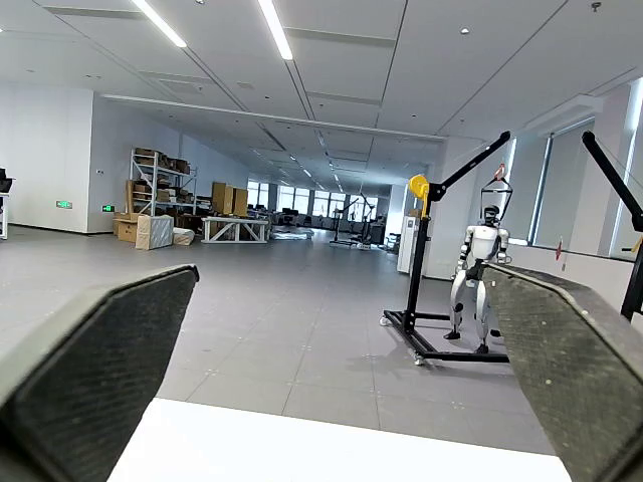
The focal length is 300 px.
### Pixel (561, 382) or pixel (322, 459): which one is nearer the camera?
(A) pixel (322, 459)
(B) pixel (561, 382)
B

### how far pixel (561, 382) from pixel (370, 443)
(A) 81 centimetres
(B) 169 centimetres
(C) 39 centimetres
(D) 350 centimetres
C

### Give me the depth of pixel (111, 439).
(A) 6 centimetres
(B) 2 centimetres
(C) 3 centimetres
A

